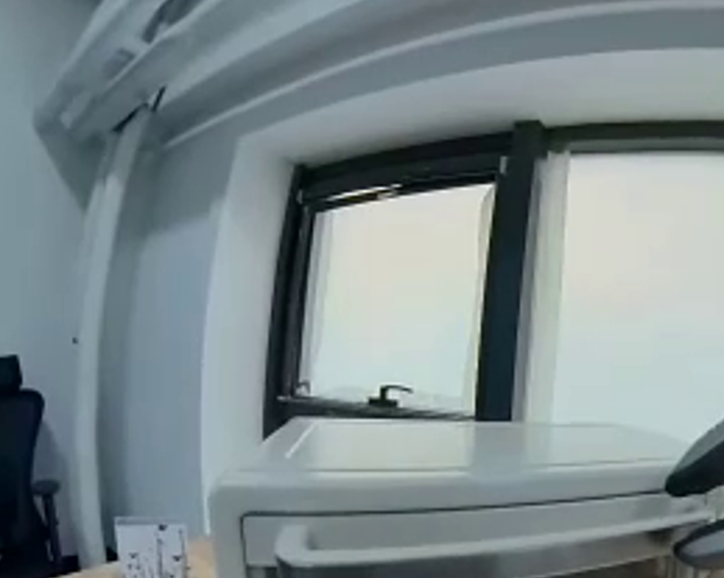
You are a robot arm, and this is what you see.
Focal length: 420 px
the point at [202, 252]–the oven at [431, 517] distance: 1.50 m
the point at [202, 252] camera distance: 1.59 m
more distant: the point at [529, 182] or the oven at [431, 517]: The point at [529, 182]
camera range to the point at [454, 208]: 1.29 m
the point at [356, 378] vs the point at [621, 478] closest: The point at [621, 478]
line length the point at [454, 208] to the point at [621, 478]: 1.13 m
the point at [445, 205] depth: 1.31 m
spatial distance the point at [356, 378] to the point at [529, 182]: 0.84 m
